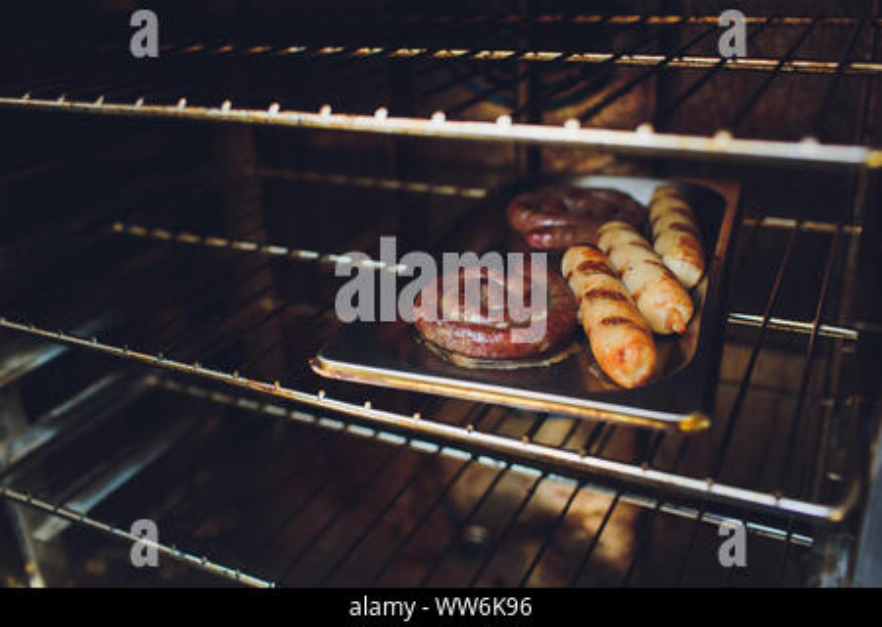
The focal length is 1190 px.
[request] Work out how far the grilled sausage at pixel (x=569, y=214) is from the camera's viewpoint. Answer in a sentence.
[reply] The range from the camera to the grilled sausage at pixel (x=569, y=214) is 108.7 cm.
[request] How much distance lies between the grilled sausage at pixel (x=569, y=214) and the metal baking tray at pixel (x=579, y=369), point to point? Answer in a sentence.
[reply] The distance separating the grilled sausage at pixel (x=569, y=214) and the metal baking tray at pixel (x=579, y=369) is roughly 22.6 cm.
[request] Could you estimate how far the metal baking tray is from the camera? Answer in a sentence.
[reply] From the viewpoint of this photo, the metal baking tray is 90.6 cm away.
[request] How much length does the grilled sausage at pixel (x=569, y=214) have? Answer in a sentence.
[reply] In the real world, the longest dimension of the grilled sausage at pixel (x=569, y=214) is about 12.7 cm.
